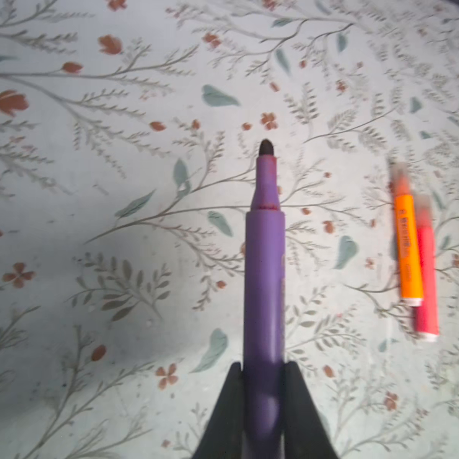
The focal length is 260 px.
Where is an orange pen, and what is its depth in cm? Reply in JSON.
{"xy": [411, 278], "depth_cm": 23.1}
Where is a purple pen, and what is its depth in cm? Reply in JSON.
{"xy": [266, 285], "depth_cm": 7.9}
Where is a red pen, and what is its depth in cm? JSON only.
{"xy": [426, 311], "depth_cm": 22.5}
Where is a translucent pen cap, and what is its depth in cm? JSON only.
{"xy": [424, 220], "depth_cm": 25.6}
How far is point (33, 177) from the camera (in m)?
0.147
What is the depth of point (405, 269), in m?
0.235
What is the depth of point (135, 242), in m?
0.159
